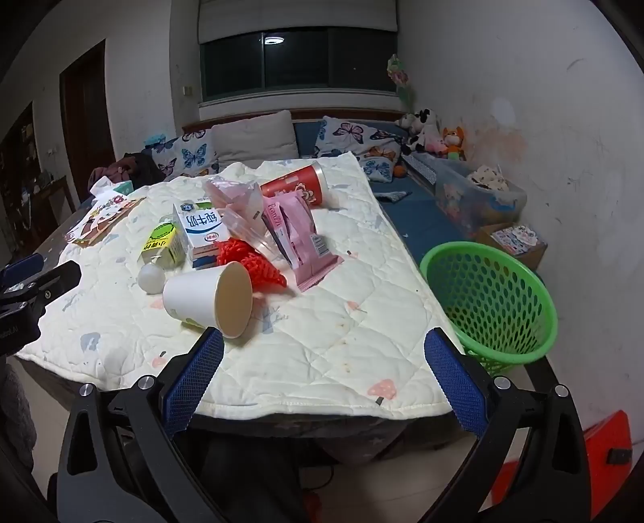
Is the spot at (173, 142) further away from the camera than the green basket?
Yes.
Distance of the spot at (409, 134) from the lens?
Approximately 1624 mm.
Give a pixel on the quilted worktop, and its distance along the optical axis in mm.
(330, 322), 257 mm
